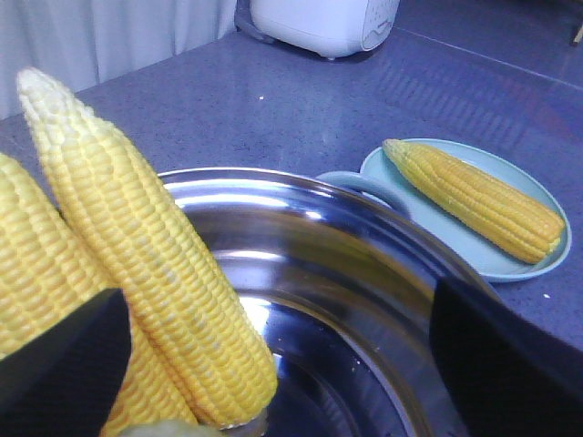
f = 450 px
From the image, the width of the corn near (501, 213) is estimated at 1.9 in.
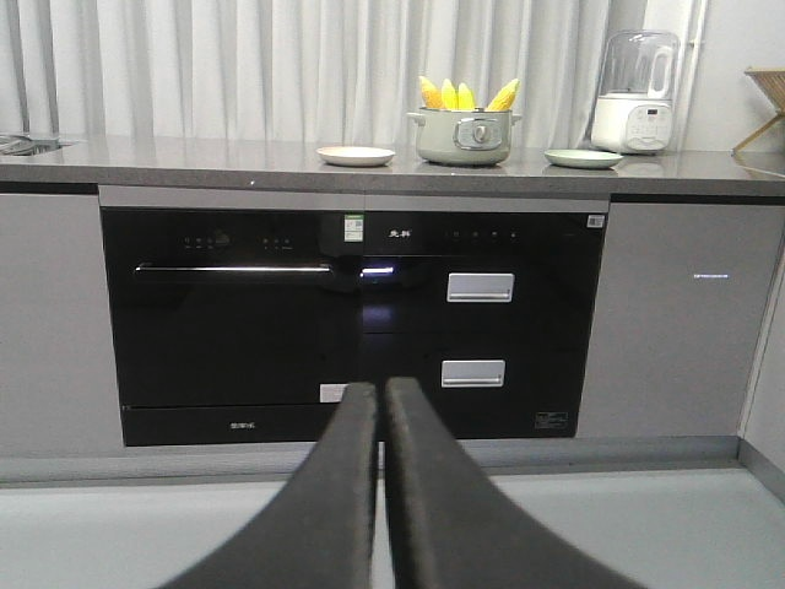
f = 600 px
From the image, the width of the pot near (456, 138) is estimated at 5.0 in.
